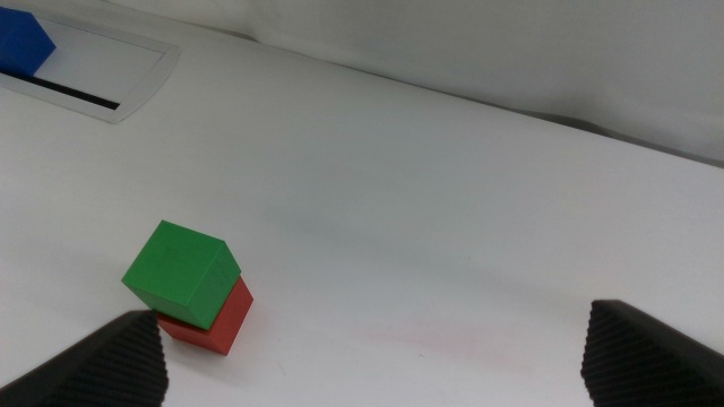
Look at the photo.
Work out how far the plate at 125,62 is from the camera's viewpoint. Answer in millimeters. ~600 mm
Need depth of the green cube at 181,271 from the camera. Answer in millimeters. ~334 mm
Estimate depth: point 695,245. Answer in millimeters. ~448 mm
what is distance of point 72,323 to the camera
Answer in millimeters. ~430 mm
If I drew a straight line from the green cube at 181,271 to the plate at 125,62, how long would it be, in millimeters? ~373 mm
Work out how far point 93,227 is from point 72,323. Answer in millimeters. ~93 mm
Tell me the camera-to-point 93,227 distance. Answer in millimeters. ~480 mm
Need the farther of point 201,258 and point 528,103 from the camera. Point 528,103
